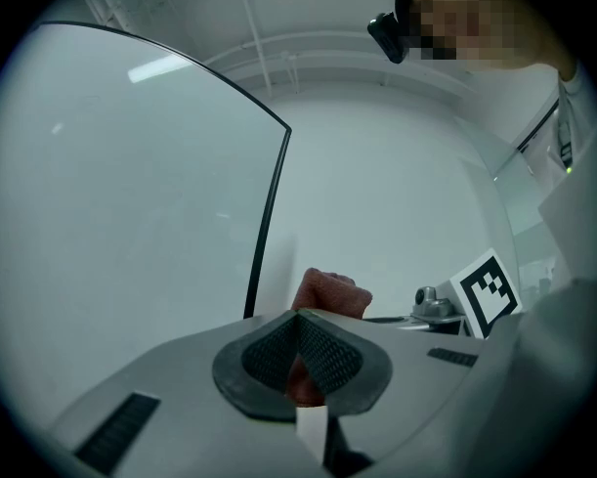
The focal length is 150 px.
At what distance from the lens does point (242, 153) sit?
287 mm

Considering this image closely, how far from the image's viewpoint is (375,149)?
78.2cm

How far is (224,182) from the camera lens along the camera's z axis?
0.834ft

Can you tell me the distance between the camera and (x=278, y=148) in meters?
0.365

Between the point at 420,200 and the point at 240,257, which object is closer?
the point at 240,257

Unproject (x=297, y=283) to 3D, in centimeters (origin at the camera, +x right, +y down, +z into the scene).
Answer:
(-0.4, 18.9, 60.4)

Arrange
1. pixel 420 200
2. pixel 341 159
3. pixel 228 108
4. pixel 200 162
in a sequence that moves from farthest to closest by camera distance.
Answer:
pixel 341 159, pixel 420 200, pixel 228 108, pixel 200 162

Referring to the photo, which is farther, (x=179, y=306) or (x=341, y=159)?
(x=341, y=159)

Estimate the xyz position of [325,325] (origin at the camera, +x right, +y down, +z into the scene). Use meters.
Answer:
(0.016, 0.050, 0.076)

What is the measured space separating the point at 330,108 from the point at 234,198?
1.286 m

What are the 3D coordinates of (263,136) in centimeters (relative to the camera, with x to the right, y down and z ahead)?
(-8.9, -26.6, 33.0)

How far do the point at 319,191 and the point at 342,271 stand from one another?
16.09 inches

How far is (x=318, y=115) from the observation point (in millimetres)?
958

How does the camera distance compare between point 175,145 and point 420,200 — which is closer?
point 175,145

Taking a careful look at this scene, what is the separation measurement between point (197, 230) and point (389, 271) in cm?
66.9

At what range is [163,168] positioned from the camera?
0.176 m

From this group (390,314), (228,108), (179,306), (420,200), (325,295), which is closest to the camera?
(325,295)

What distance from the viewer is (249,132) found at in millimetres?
301

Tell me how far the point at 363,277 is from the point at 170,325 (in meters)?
0.622

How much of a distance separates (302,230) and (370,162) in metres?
0.569

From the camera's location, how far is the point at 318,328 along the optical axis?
0.077m

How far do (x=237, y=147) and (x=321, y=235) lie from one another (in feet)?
1.581

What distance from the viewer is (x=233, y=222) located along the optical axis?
0.261 m
